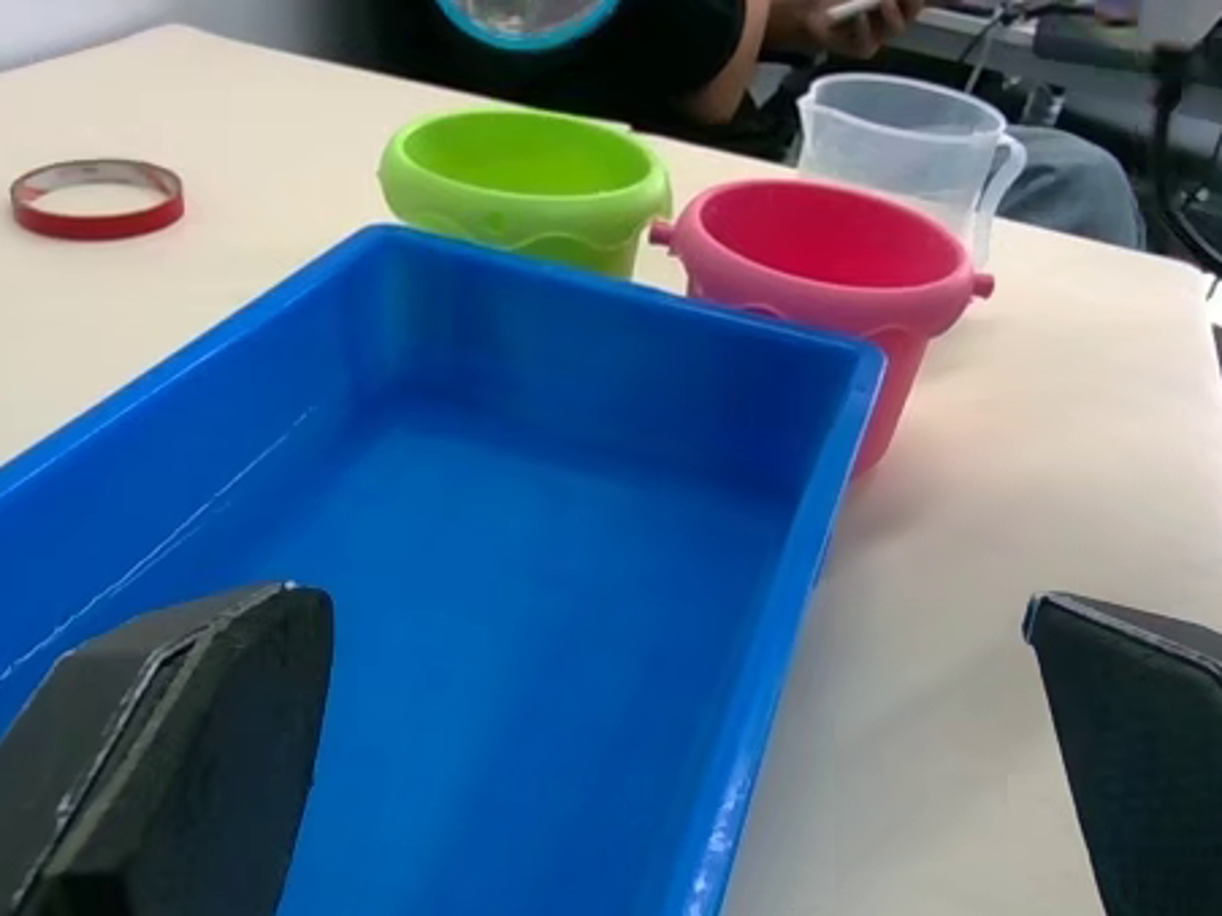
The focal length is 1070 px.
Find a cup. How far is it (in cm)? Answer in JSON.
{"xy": [911, 139], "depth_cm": 44.5}
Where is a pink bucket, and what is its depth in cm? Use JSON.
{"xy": [789, 247], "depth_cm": 46.7}
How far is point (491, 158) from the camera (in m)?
0.488
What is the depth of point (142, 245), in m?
0.551
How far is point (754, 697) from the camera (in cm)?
22.4
